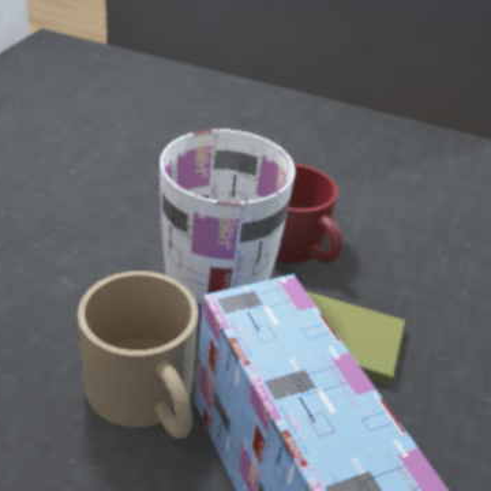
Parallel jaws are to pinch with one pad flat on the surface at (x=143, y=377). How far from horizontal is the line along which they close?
approx. 0°
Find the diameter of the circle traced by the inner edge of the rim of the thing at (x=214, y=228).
approx. 3.8 inches
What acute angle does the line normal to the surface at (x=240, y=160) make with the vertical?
approx. 89°
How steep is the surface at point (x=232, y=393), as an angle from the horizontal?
approx. 90°
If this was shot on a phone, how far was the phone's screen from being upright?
approx. 39°
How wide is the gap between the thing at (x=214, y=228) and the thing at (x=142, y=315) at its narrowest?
approx. 1.3 inches
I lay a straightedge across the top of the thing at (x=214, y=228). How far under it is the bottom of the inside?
approx. 4.8 inches
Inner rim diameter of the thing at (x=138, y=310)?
approx. 2.8 inches
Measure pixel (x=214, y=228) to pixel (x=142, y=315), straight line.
approx. 3.4 inches
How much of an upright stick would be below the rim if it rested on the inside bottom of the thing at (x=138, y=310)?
approx. 2.6 inches
